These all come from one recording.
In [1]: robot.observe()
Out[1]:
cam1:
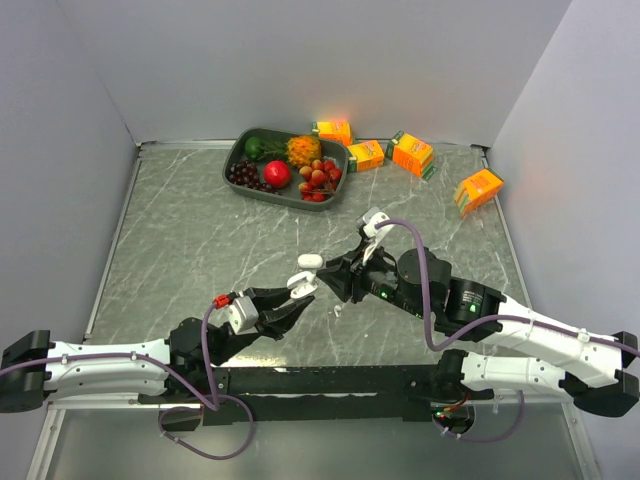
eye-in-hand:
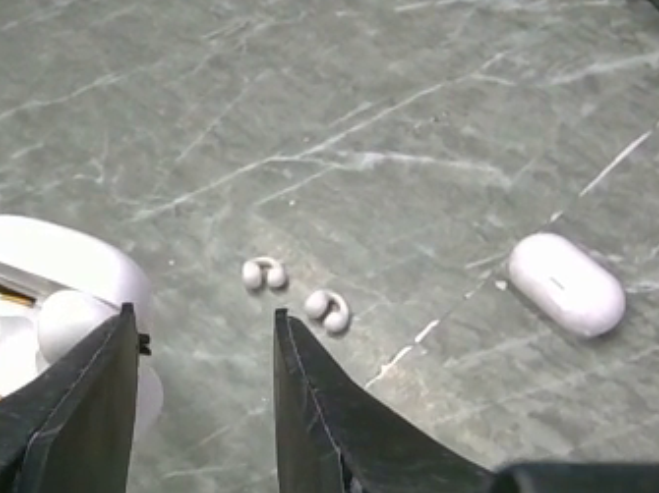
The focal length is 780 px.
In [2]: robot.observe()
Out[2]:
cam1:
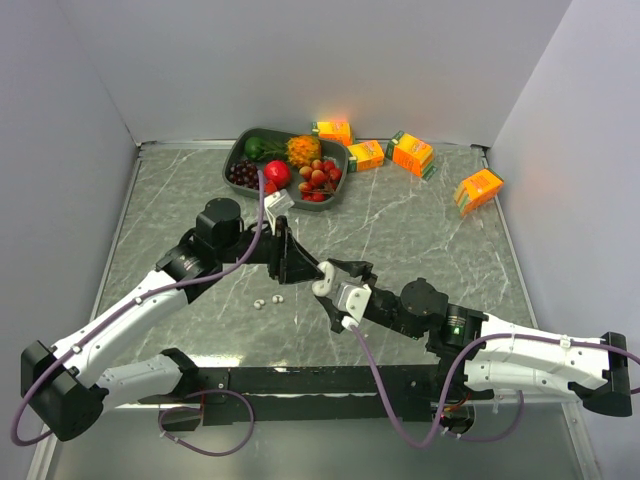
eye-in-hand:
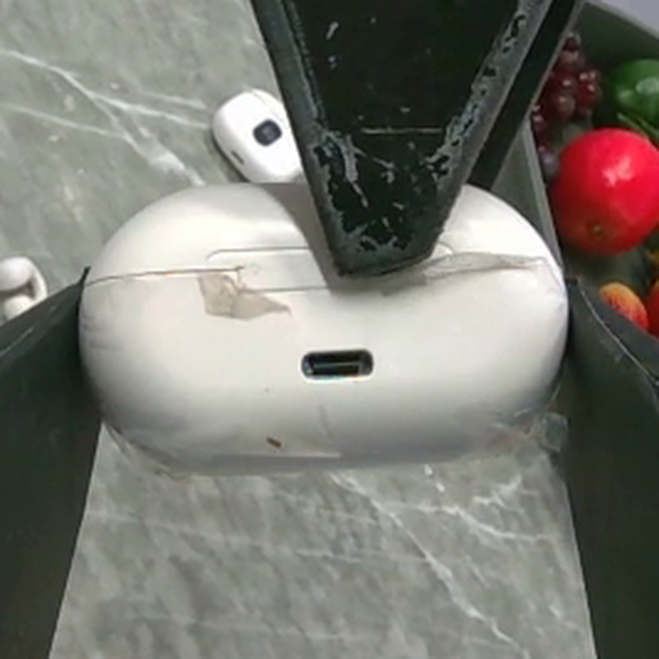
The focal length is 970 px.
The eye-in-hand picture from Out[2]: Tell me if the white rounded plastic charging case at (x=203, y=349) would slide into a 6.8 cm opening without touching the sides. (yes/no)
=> yes
